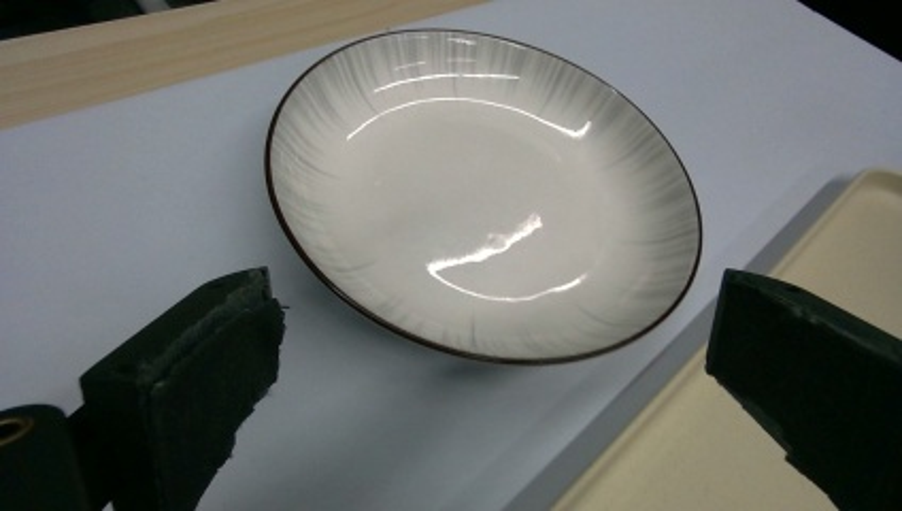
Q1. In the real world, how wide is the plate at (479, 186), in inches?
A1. 6.9 inches

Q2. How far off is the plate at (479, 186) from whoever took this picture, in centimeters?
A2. 23.0 centimeters

